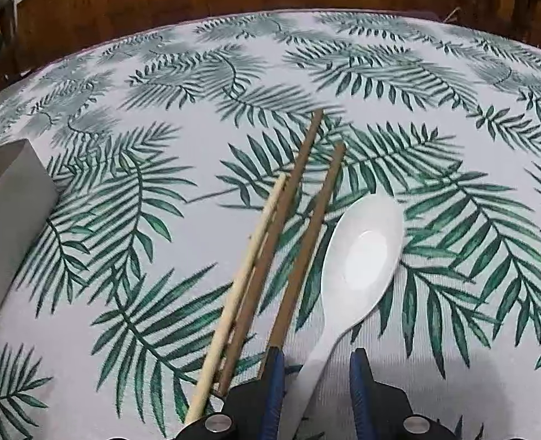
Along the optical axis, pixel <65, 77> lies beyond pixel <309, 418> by 41.8 cm.
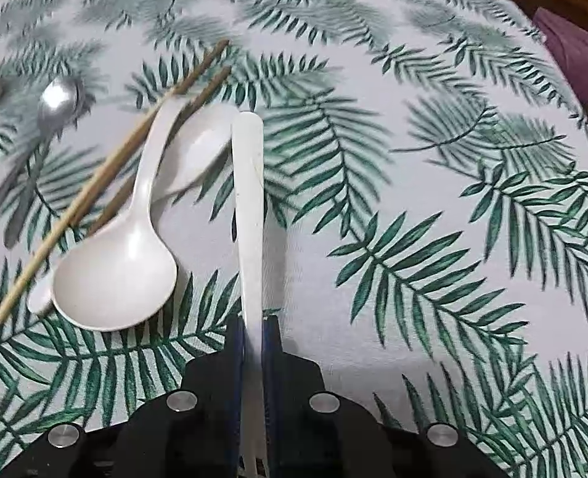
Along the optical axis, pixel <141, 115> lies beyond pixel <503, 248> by 4.2 cm.
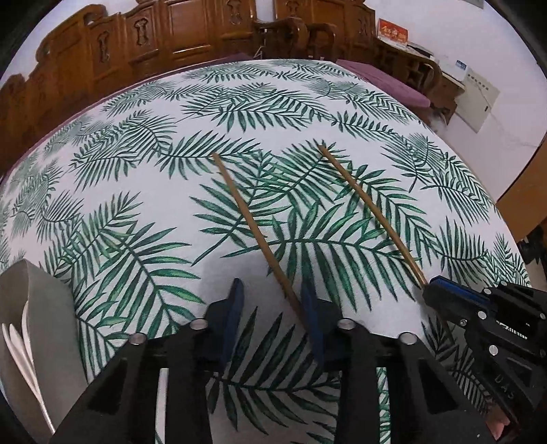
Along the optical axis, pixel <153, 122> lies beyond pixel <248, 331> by 12.1 cm.
